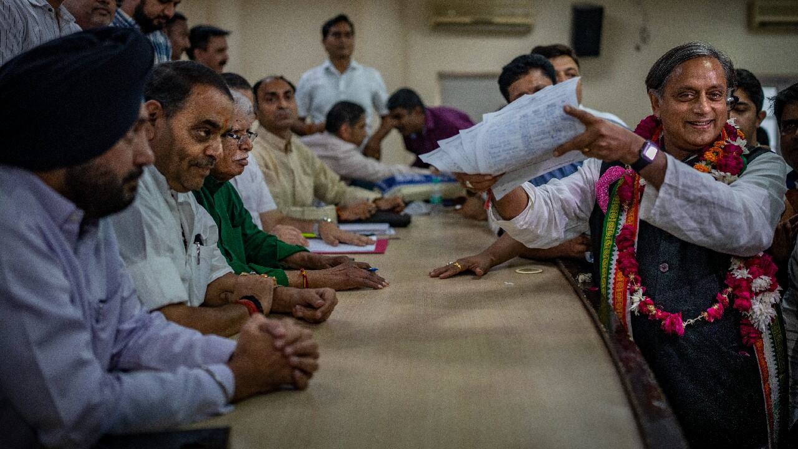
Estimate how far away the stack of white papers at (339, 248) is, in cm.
308.8
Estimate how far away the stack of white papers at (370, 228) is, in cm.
366.0
